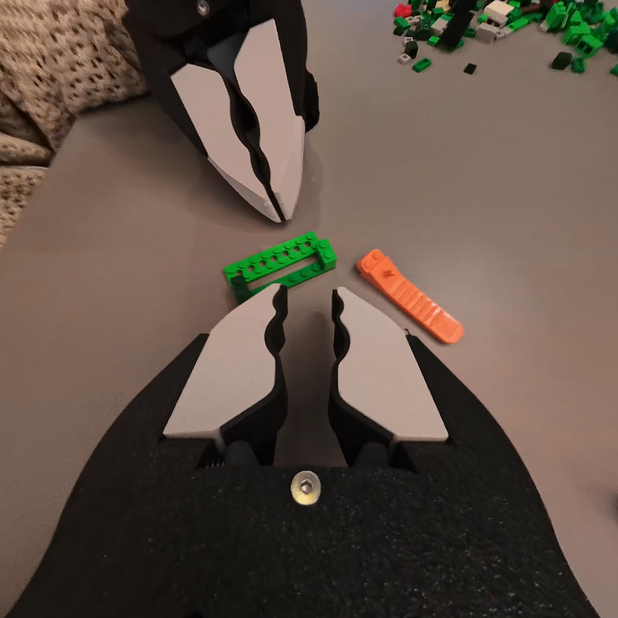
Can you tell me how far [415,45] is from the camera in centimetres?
22.5

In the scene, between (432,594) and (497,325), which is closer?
(432,594)

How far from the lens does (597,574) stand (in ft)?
0.39

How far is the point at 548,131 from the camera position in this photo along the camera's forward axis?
0.666 ft

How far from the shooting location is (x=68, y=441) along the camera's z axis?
0.14 meters

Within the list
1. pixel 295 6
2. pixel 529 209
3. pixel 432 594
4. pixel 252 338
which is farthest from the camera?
pixel 529 209

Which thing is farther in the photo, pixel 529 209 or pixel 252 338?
pixel 529 209

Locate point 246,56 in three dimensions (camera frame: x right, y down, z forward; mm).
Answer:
(-32, -128, 132)

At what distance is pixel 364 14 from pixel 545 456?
39.1 cm

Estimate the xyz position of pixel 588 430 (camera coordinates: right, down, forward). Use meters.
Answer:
(0.147, 0.064, 0.136)

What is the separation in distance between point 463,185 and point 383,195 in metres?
0.06

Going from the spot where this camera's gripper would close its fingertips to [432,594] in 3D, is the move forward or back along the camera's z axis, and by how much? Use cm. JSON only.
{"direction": "back", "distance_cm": 10.5}

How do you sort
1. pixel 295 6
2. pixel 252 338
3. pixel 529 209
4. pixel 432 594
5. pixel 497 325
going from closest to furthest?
1. pixel 432 594
2. pixel 252 338
3. pixel 295 6
4. pixel 497 325
5. pixel 529 209

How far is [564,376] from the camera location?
145mm

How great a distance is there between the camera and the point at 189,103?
0.468ft

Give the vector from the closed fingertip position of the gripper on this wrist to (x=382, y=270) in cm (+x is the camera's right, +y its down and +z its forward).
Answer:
(4.4, -1.3, 1.3)

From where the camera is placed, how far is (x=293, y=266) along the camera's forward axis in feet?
0.56

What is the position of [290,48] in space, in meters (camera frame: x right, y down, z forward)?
(-0.009, -0.129, 0.128)

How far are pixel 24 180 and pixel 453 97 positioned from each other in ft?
1.13

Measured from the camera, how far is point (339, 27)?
250 mm

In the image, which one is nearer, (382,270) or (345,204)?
(382,270)

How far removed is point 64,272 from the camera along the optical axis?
17.0 centimetres

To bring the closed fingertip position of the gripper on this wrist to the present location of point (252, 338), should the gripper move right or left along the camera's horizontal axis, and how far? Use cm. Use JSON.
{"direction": "left", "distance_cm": 2.0}

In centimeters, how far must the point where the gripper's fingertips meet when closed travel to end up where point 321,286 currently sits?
2.3

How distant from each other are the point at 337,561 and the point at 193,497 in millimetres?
27

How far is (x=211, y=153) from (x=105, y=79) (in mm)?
150

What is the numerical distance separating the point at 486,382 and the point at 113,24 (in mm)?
348
